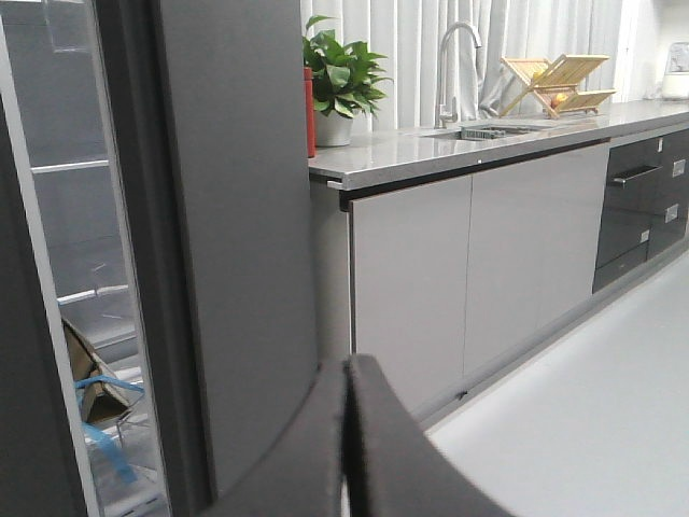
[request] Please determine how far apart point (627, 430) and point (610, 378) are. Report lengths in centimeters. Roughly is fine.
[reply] about 31 cm
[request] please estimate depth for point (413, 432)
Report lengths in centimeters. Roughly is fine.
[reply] about 8 cm
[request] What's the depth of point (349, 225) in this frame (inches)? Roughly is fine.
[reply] about 46 in
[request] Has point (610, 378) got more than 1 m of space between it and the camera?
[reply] yes
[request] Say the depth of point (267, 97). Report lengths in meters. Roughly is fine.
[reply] about 0.87 m
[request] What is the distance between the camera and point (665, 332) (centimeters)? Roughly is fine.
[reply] about 230 cm
